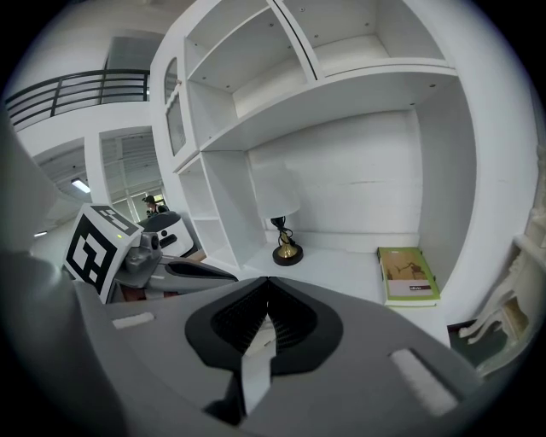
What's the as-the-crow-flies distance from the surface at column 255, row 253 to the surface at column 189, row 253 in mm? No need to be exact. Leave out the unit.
884

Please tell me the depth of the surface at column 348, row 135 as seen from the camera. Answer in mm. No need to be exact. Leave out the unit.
352

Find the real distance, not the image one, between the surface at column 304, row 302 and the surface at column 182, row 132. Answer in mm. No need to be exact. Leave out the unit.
628

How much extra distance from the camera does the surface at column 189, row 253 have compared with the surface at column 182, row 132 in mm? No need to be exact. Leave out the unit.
709

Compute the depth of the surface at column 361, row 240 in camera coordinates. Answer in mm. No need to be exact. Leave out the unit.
435

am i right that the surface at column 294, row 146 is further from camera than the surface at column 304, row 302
Yes

